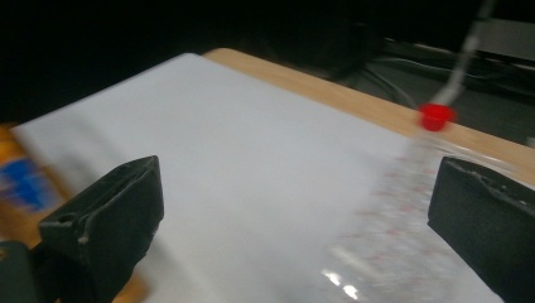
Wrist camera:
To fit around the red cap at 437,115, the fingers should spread 2.1 centimetres.
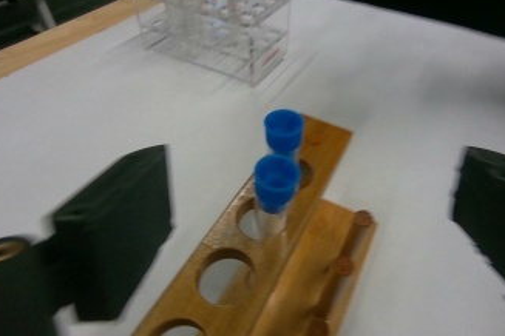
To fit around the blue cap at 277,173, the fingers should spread 1.5 centimetres.
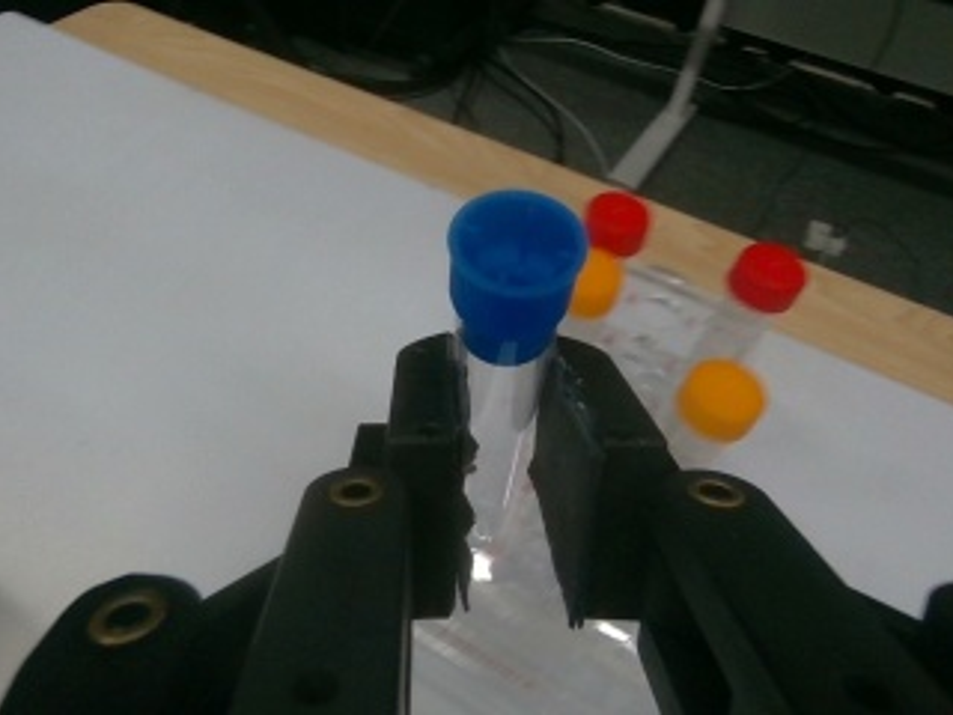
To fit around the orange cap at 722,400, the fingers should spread 1.9 centimetres.
